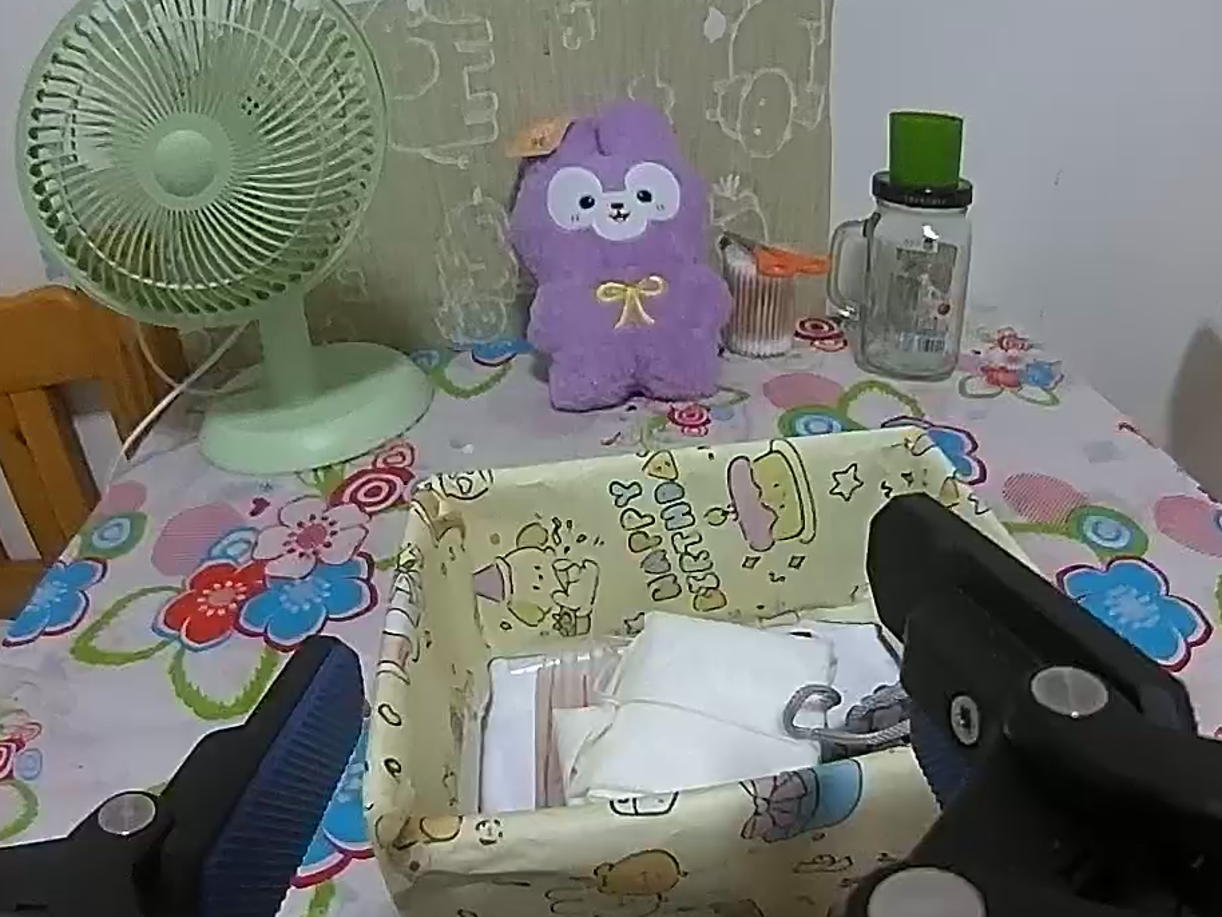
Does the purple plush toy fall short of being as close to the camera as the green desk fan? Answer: yes
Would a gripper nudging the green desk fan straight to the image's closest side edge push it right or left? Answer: left
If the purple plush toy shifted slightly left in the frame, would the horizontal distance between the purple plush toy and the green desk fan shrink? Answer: yes
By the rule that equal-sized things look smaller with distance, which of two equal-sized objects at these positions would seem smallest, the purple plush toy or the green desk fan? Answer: the purple plush toy
